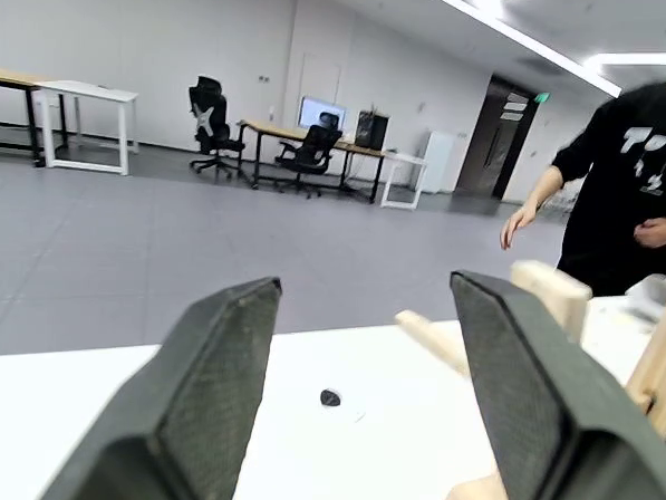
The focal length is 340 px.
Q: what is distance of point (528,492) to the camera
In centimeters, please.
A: 5.6 centimeters.
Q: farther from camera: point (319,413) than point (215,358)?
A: Yes.
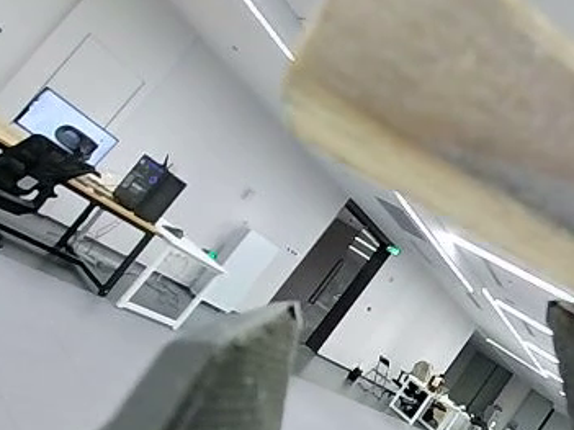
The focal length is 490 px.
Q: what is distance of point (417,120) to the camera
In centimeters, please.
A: 6.1 centimeters.
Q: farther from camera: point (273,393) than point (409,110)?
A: Yes.
